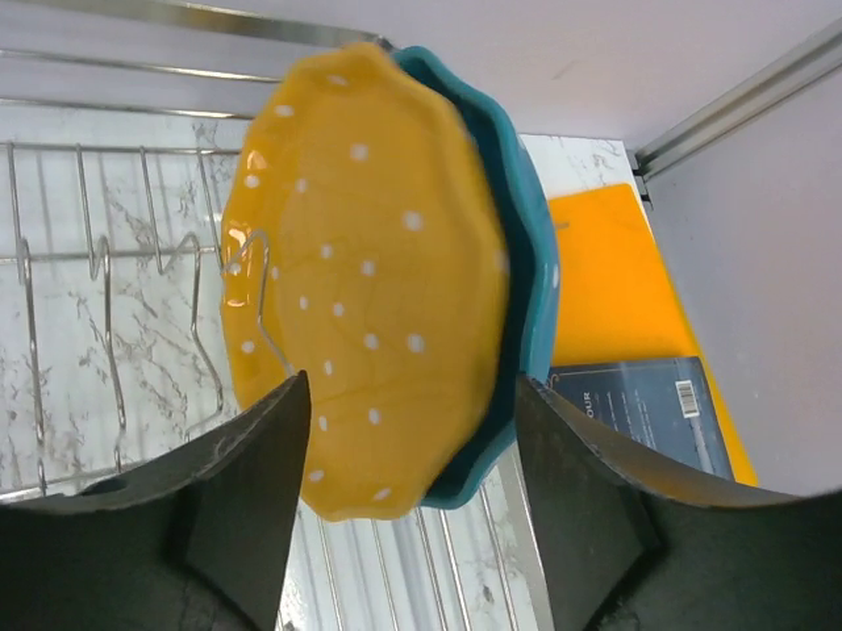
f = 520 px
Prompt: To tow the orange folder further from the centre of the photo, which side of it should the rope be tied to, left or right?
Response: right

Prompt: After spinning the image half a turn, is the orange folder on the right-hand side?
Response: no

